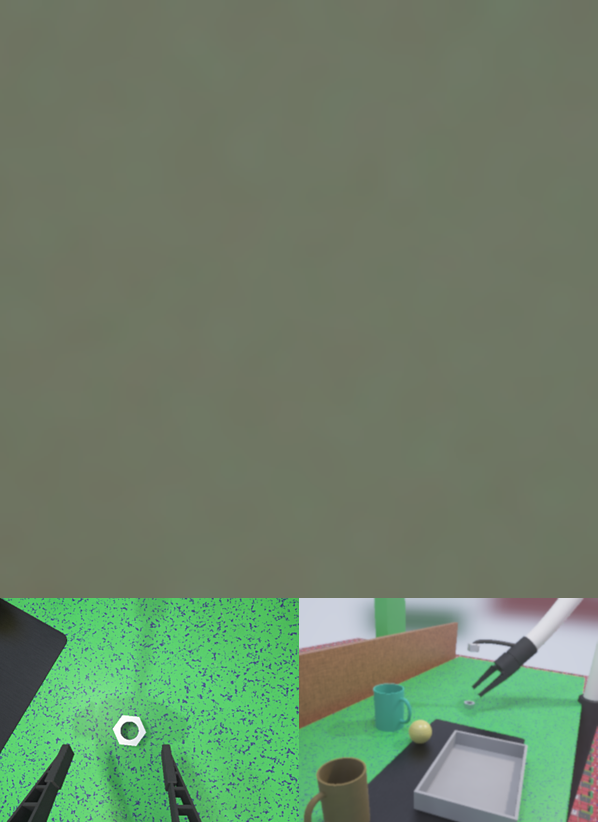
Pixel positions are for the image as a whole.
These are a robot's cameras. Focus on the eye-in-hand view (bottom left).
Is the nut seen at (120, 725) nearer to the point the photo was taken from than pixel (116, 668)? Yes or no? yes
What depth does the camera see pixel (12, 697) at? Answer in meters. Somewhere near 0.177 m.
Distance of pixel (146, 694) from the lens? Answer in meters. Looks like 0.183 m.
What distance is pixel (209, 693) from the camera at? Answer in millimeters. The depth is 186 mm.
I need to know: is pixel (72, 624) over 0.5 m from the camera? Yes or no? no
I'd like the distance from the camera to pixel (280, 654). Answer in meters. Close to 0.195 m.
